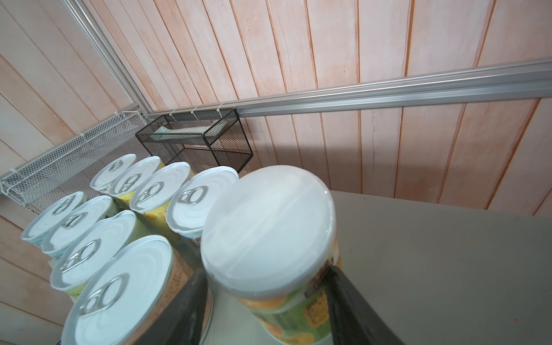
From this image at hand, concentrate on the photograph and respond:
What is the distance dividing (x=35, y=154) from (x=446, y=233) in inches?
33.61

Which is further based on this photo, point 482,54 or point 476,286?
point 482,54

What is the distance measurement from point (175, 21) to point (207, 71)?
0.382ft

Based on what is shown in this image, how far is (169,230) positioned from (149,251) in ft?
0.208

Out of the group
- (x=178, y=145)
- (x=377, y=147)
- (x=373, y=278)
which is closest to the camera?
(x=373, y=278)

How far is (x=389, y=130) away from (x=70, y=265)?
469mm

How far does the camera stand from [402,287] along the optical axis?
0.131 metres

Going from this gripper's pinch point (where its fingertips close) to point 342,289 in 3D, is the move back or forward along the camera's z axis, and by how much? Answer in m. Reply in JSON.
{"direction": "back", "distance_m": 0.019}

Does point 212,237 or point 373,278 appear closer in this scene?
point 212,237

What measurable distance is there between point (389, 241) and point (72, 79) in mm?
838

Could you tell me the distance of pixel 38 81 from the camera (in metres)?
0.518

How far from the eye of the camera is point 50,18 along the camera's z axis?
52.3 cm

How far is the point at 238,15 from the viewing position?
14.64 inches

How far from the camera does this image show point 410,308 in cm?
12.2

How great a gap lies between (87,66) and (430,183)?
94.4cm

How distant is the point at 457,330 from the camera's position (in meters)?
0.110

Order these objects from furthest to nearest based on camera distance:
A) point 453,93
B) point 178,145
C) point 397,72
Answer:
point 178,145 → point 397,72 → point 453,93

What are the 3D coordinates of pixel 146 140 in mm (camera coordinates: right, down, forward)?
(-338, -77, 565)

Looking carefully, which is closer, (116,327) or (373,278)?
(116,327)

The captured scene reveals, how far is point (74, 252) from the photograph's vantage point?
186 millimetres

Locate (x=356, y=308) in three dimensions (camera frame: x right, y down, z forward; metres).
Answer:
(0.033, 0.045, 0.067)

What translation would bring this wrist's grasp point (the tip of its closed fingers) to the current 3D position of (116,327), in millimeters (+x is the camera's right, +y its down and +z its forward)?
(-85, 38, 19)

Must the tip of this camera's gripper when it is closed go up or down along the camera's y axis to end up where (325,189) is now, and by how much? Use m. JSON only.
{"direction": "up", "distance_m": 0.042}

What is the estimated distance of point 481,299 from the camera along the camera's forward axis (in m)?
0.115

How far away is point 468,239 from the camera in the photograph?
0.455ft

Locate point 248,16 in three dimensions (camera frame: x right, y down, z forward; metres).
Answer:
(-0.026, -0.270, 0.365)

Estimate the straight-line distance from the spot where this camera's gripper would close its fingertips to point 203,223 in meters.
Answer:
0.079
